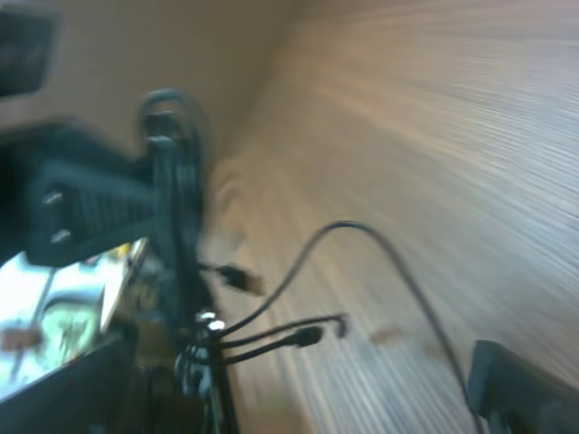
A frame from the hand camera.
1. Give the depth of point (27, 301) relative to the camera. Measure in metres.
2.575 metres.
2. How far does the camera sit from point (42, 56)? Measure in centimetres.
19.4 centimetres.
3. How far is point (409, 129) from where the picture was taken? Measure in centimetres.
35.0 centimetres.
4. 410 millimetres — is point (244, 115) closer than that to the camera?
No.
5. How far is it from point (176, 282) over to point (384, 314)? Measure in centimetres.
16.8 centimetres.
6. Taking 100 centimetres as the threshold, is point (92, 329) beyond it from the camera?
Yes.
